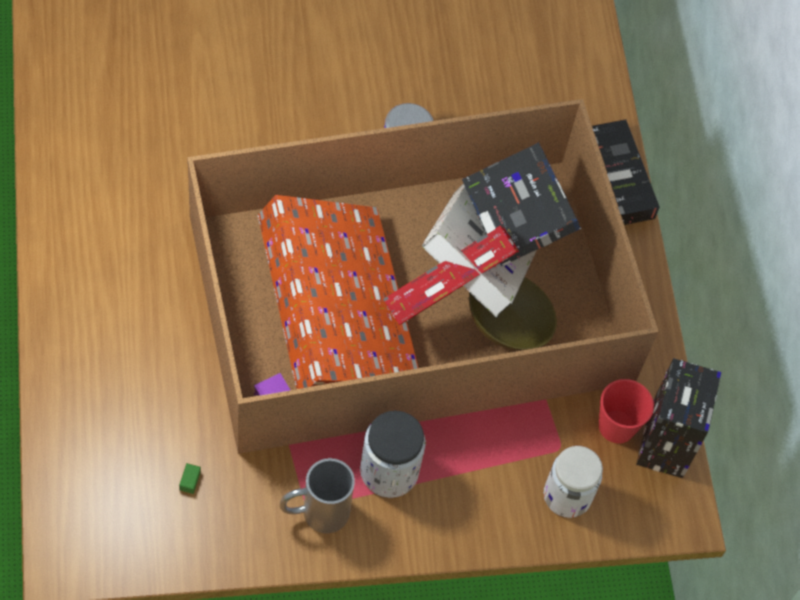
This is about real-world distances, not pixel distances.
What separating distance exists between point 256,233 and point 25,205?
0.354m

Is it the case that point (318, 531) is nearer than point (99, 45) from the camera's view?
Yes

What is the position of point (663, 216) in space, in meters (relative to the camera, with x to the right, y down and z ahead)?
(0.491, -0.156, 3.455)

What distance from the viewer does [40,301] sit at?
9.009 feet

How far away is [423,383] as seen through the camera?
258.6cm

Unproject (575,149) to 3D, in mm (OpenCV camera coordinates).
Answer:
(270, -231, 2848)

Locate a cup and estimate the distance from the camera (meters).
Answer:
(624, 410), 2.728 meters

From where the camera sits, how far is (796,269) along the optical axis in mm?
2743

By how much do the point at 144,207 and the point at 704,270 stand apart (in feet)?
3.271

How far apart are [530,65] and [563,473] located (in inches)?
30.32

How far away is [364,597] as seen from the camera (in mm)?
3488

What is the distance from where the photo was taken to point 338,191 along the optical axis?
285.4 cm

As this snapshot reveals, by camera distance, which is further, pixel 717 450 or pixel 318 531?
pixel 717 450

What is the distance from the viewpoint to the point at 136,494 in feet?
8.579

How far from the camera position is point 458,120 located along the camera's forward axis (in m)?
2.753

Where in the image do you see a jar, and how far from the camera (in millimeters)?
(573, 481), 2562 millimeters

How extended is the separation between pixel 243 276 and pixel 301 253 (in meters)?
0.150

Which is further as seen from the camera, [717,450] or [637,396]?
[717,450]

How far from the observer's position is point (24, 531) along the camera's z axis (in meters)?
2.576
